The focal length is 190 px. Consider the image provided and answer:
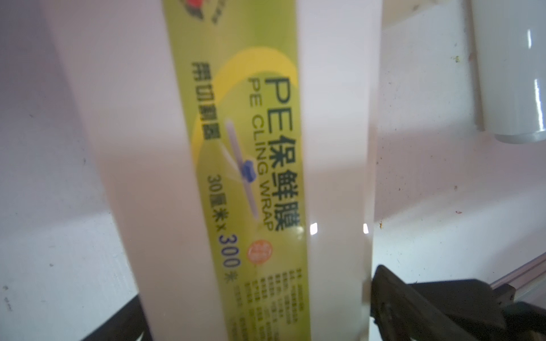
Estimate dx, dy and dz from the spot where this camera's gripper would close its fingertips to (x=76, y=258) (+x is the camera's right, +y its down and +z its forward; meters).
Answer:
(-0.128, 0.005, 0.028)

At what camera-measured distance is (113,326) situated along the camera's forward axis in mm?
60

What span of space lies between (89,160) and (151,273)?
9.7cm

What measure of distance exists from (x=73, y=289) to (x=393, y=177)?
0.270 meters

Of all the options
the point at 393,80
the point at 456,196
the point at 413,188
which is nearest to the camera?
the point at 393,80

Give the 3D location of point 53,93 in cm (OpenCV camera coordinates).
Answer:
(-12.1, -3.8, 10.4)

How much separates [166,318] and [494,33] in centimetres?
33.8

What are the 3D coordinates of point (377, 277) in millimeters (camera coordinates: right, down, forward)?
(47, 46, 85)

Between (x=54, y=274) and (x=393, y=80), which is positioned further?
(x=393, y=80)

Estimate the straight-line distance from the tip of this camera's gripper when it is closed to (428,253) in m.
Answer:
0.241

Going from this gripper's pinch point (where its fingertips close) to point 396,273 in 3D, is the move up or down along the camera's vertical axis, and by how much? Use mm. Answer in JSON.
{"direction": "down", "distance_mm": 66}

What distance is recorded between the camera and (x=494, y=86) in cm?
20.8

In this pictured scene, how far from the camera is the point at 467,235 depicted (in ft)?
0.826

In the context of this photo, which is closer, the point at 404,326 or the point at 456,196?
the point at 404,326

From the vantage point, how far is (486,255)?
27.7cm

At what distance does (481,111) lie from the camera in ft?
0.686

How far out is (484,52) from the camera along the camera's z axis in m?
0.192

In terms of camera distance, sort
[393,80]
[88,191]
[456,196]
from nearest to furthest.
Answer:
[88,191]
[393,80]
[456,196]

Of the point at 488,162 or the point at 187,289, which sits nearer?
the point at 187,289

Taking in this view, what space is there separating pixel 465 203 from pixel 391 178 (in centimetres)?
13.3

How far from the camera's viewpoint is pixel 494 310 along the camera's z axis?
3.84 inches

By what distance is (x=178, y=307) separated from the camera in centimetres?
6.5

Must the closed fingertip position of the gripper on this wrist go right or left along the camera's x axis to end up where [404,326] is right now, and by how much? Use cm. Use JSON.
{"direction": "right", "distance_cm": 4.9}

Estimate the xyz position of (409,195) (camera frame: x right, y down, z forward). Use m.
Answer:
(0.146, 0.027, 0.203)

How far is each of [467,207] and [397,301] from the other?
0.256 m

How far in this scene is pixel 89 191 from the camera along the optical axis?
4.65 inches

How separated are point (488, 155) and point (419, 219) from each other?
11.7 cm
